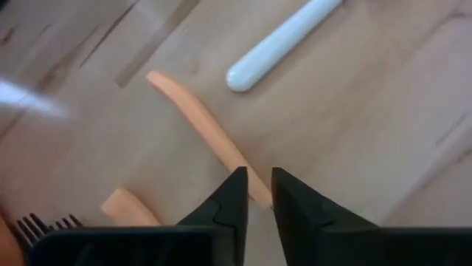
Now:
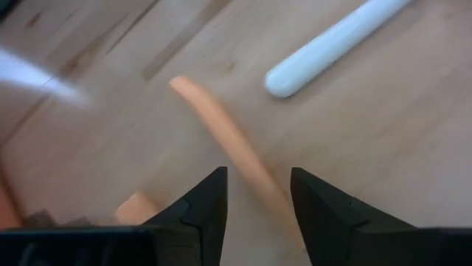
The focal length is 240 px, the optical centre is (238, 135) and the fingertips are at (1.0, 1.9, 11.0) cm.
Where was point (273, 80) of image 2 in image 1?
[233, 77]
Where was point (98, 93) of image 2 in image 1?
[75, 102]
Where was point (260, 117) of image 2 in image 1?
[225, 110]
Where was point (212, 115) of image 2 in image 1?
[190, 107]
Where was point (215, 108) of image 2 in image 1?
[192, 101]
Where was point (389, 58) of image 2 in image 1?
[328, 51]
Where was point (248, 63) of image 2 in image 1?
[212, 63]
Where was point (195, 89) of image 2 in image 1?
[171, 83]
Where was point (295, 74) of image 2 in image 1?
[250, 71]
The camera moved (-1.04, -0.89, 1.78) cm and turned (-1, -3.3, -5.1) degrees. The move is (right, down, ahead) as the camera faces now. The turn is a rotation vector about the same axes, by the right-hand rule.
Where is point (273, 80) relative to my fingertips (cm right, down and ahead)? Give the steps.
Match in image 1: (233, 77)
Lens distortion: small
With the camera's turn undone = (233, 77) rotated by (1, 3.3, 5.1) degrees = (252, 73)
Disparity in x = 252 - 273 = -21 px
Pixels from centre = 252 - 238 = 14 px
Depth = (focal length × move right - pixels from centre × move ahead) / disparity = (240 × (-1.04) - 14 × 1.78) / (-21) = (-249.6 - 24.92) / (-21) = -274.52 / (-21) = 13.1 cm
Right of the camera = (x - centre x) × depth / focal length = (273 - 238) × 13.1 / 240 = 1.9 cm
Down from the camera = (y - centre y) × depth / focal length = (80 - 135) × 13.1 / 240 = -3.0 cm
Offset = (right, down, depth) - fingertips = (1.9, -3.0, 13.1) - (1.0, 1.9, 11.0) = (0.9, -4.9, 2.1) cm
Between the fingers? no
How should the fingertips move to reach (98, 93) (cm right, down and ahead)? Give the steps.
Match in image 1: (75, 102)
Lens distortion: small
With the camera's turn undone = (75, 102) rotated by (1, 3.3, 5.1) degrees = (98, 86)
Disparity in y = 86 - 93 = -7 px, too small to triangulate
Estimated depth ≈ 16.8 cm
Right of the camera = (x - centre x) × depth / focal length = (98 - 238) × 16.8 / 240 = -9.8 cm
Down from the camera = (y - centre y) × depth / focal length = (93 - 135) × 16.8 / 240 = -2.9 cm
Offset = (right, down, depth) - fingertips = (-9.8, -2.9, 16.8) - (1.0, 1.9, 11.0) = (-10.8, -4.8, 5.8) cm
Between the fingers? no
